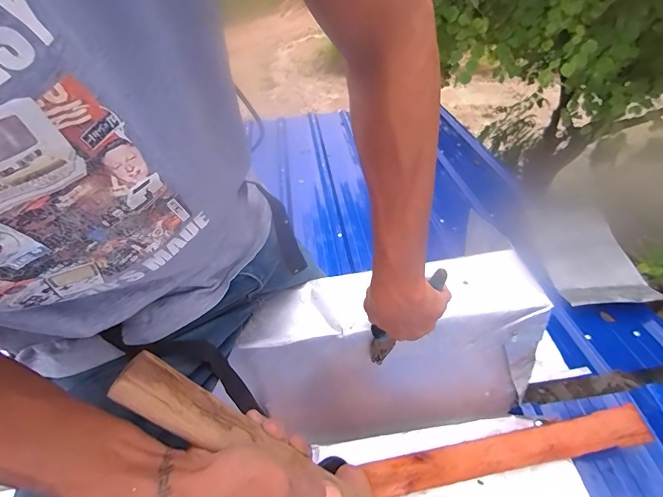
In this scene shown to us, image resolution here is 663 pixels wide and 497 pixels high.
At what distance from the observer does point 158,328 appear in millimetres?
370

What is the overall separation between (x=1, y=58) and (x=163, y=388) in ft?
0.74

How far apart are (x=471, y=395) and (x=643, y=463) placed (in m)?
0.34

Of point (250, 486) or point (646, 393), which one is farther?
point (646, 393)

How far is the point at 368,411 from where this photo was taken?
61.9 cm

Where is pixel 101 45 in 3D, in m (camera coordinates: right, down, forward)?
(-0.101, -0.089, 0.160)

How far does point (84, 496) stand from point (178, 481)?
0.06 meters

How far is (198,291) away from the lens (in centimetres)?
39.1

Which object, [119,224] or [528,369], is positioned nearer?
[119,224]

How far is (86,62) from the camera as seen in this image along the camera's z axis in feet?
0.52

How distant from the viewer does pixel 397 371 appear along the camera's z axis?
58.3cm

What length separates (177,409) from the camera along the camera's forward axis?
0.28 metres

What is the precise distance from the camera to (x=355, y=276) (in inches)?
22.28

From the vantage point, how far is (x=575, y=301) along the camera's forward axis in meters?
1.34

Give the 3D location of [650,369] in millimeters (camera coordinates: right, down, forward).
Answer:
(1018, 386, 1171)

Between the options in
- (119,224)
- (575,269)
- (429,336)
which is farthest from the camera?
(575,269)

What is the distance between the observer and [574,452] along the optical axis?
61.0 centimetres

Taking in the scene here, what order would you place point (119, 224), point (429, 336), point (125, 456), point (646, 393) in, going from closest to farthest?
point (119, 224) < point (125, 456) < point (429, 336) < point (646, 393)

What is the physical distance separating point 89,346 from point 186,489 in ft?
0.62

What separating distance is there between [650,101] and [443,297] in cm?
230.3

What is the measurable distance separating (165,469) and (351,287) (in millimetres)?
349

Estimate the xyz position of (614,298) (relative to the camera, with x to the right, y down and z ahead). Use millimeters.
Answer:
(996, 176, 1290)

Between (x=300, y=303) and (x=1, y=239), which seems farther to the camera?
(x=300, y=303)
